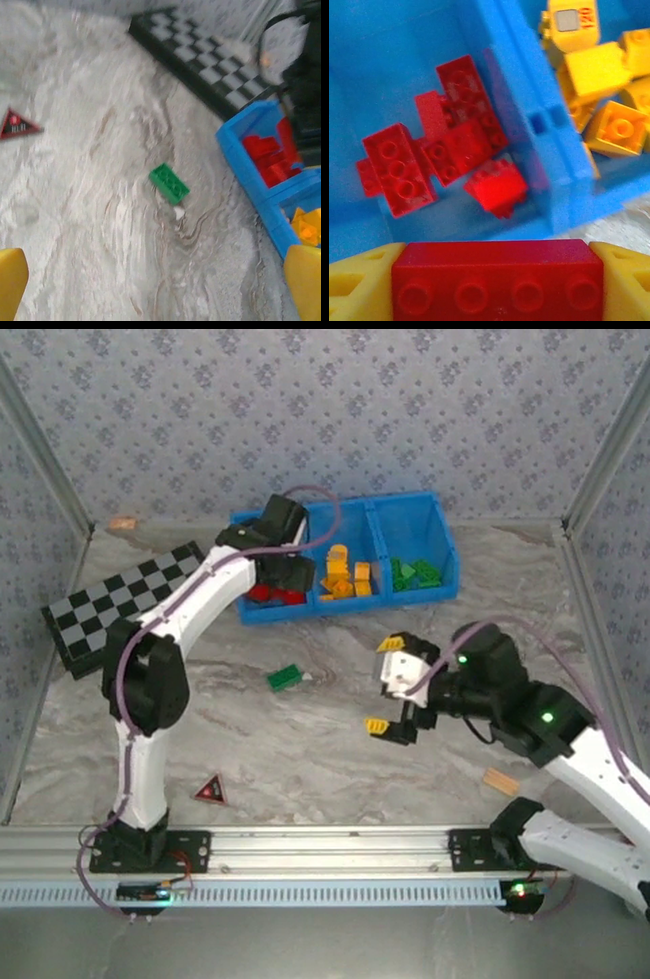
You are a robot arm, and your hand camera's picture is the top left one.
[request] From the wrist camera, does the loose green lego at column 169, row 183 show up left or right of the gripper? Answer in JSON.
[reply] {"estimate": "right"}
